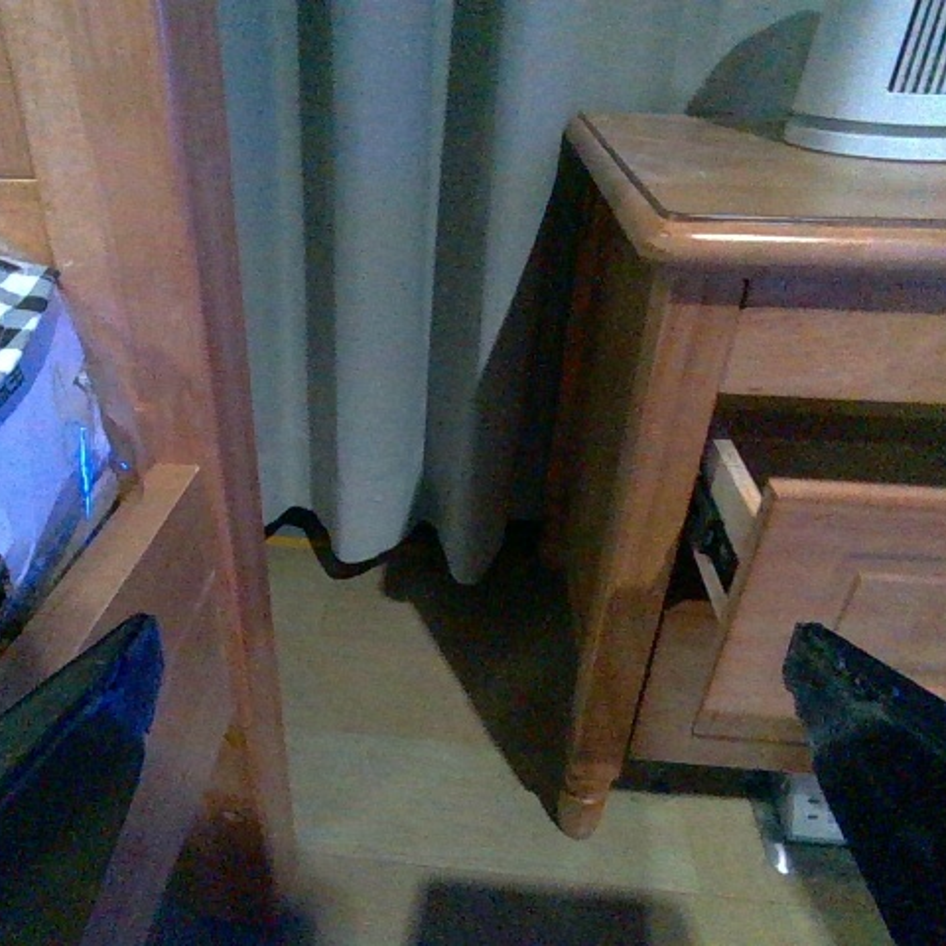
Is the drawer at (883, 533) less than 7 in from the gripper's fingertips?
no
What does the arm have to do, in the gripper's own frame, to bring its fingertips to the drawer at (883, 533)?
right 8.5 in, down 5.2 in, forward 8.8 in
